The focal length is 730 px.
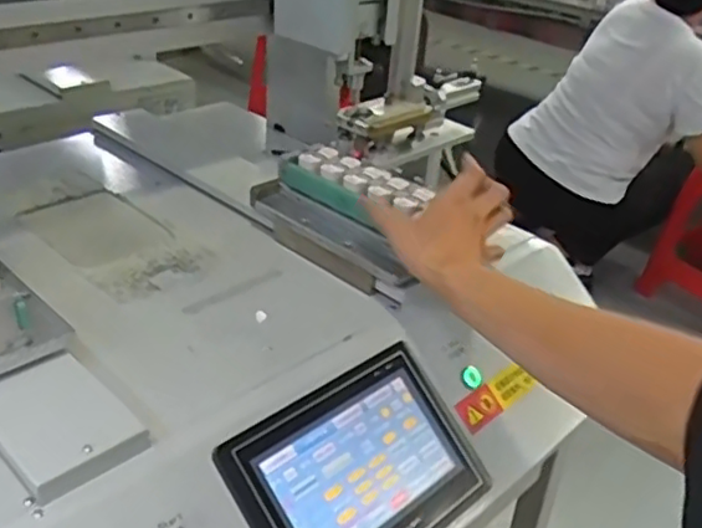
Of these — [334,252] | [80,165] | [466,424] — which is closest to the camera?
[466,424]

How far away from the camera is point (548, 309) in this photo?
0.50 m

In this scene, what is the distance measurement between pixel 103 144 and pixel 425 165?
43.0cm

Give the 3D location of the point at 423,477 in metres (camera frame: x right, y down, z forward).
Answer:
(0.058, 0.171, 0.584)

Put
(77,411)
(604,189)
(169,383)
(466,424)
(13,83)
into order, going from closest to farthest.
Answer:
(77,411)
(169,383)
(466,424)
(13,83)
(604,189)

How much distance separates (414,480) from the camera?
57.8 cm

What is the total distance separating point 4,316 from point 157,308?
0.15 m

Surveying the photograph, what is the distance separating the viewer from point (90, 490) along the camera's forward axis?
1.554 feet

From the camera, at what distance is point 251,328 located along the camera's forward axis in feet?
2.08

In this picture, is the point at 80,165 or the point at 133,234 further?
the point at 80,165

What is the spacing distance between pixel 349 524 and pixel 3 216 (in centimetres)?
53.2

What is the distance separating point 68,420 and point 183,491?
93 millimetres

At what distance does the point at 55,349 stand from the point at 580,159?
5.847ft

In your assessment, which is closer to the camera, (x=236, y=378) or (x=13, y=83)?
(x=236, y=378)

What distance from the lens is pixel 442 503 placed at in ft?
1.91

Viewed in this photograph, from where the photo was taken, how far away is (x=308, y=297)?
68.3cm

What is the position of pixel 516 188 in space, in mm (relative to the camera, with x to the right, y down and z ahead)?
(496, -227, 2195)

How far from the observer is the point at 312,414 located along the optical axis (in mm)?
563

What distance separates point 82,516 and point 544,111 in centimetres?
191.0

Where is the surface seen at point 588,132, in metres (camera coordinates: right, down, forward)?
(0.665, -0.369, 2.051)

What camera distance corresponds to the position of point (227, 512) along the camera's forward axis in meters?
0.50

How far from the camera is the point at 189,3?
738 millimetres

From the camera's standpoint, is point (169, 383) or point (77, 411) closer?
point (77, 411)
